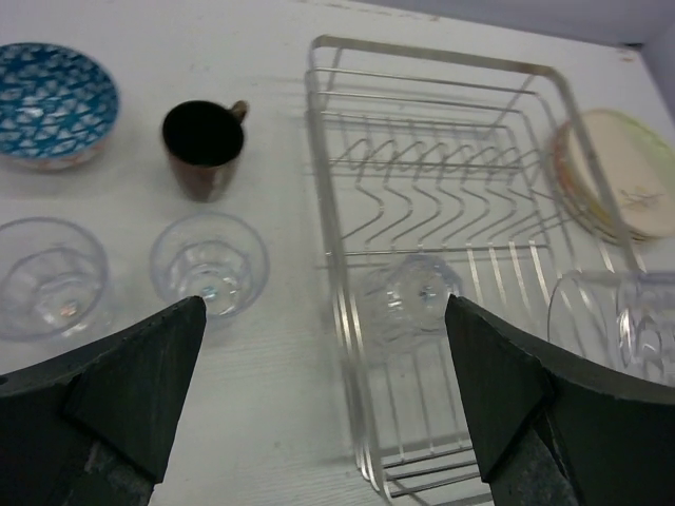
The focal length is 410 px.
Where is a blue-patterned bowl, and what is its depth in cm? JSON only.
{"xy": [59, 100], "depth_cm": 38.0}
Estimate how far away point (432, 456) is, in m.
0.382
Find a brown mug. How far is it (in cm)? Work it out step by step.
Position in the image: (203, 132)
Endpoints: (203, 200), (205, 101)
Size in the image = √((205 − 203)² + (200 − 101)²) = 99 px
Physical size ≈ 8.9 cm
Depth = focal length × physical size / size in the image = 410 × 8.9 / 99 = 36.9 cm
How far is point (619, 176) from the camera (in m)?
0.551
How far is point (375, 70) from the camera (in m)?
0.541
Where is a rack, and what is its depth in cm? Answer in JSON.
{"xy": [429, 139], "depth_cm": 52.4}
